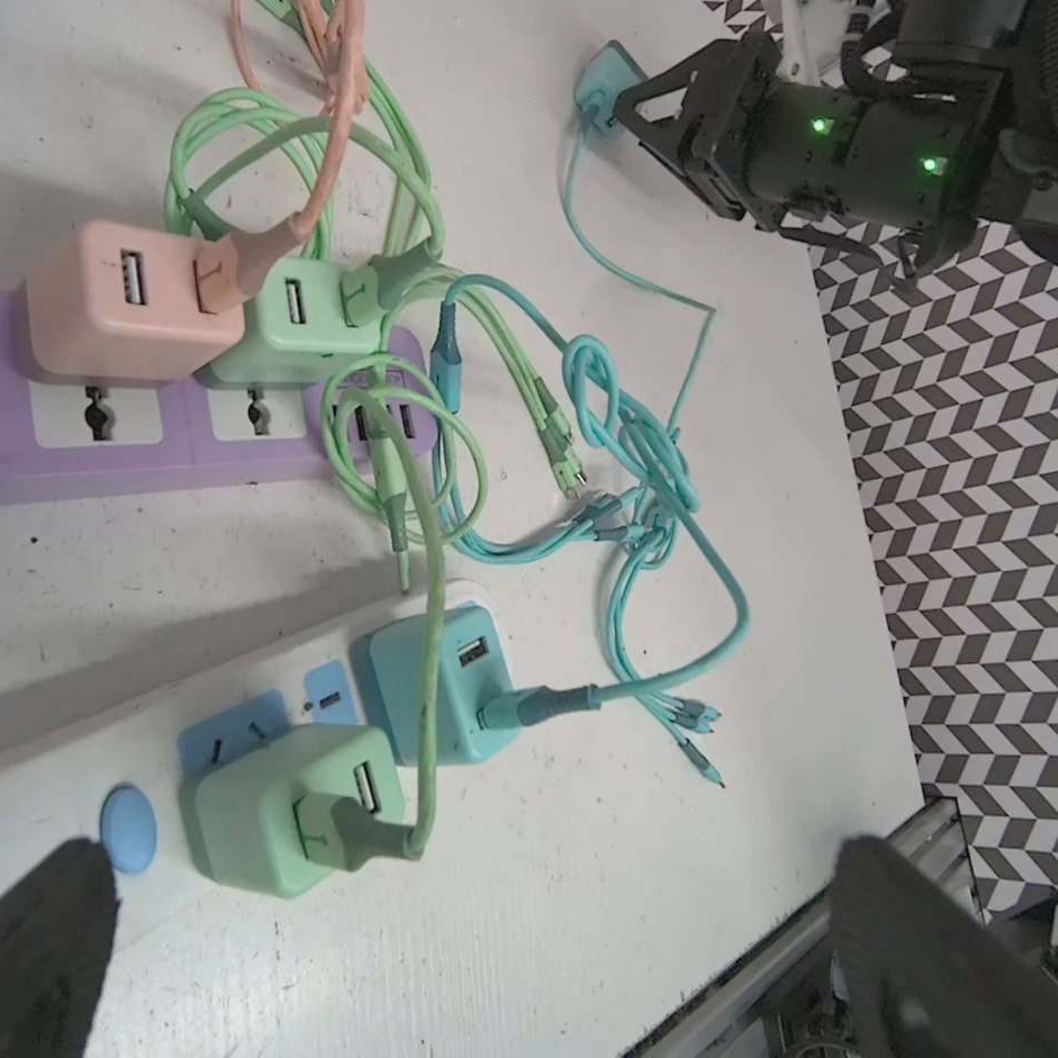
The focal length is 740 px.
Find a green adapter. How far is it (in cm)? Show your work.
Pixel: (288, 812)
Opposite edges: (202, 849), (396, 771)
Apparent span = sqrt((396 - 202)**2 + (849 - 771)**2) = 209 px
True span ~ 5.1 cm
Depth = focal length * true span / apparent span = 740 * 5.1 / 209 = 18.1 cm
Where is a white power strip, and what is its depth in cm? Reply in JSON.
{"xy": [18, 802], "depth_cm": 17.8}
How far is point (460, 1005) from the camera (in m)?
0.284
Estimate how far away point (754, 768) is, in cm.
47.3
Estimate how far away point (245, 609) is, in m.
0.261
